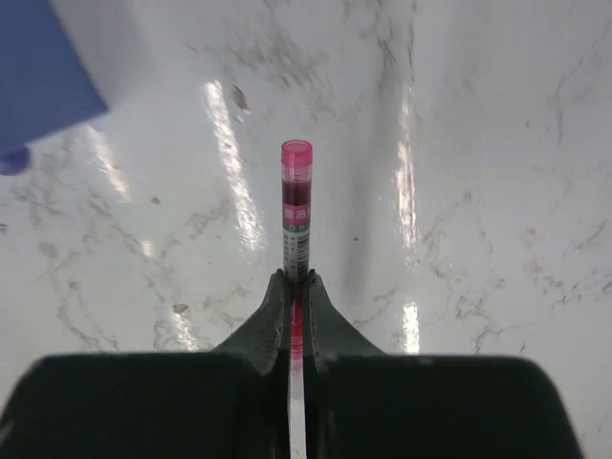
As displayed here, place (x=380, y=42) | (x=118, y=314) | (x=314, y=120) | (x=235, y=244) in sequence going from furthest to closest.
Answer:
(x=118, y=314) → (x=235, y=244) → (x=314, y=120) → (x=380, y=42)

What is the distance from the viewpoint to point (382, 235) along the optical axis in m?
0.206

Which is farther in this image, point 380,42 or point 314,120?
point 314,120

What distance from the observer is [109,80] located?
0.186 meters

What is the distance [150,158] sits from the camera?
8.03 inches

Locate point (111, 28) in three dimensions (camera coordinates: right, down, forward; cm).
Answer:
(-9.0, -9.5, 17.3)

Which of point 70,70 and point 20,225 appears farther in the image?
point 20,225

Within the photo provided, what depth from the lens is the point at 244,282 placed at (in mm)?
238

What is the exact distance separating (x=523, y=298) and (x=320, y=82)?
0.542 feet

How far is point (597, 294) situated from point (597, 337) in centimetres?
3.3

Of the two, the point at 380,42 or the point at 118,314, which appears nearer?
the point at 380,42

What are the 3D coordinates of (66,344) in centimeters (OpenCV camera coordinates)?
(-19.3, 9.3, 30.0)

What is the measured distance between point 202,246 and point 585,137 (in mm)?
206

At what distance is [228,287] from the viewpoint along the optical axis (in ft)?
0.795

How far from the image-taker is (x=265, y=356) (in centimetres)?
7.3

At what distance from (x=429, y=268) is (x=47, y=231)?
242mm

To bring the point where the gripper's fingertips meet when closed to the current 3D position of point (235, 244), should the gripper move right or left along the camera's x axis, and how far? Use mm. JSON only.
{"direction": "left", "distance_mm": 39}

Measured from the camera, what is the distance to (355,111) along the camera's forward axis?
0.176 m

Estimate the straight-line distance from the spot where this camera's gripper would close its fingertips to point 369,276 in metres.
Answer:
0.083

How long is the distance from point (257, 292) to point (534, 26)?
0.641ft

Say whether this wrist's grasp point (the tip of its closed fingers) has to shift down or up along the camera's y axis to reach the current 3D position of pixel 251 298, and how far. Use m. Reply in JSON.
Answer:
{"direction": "down", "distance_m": 0.024}

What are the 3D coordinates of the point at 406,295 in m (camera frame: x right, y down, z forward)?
(0.062, 0.039, 0.225)

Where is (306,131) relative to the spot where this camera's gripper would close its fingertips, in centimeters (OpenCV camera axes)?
(0.3, -6.9, 3.5)

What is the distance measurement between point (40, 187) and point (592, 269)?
319 millimetres

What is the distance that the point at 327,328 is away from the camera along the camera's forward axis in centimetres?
9.0

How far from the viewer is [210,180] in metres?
0.205

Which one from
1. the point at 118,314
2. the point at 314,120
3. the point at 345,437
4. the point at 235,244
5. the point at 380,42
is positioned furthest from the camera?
the point at 118,314
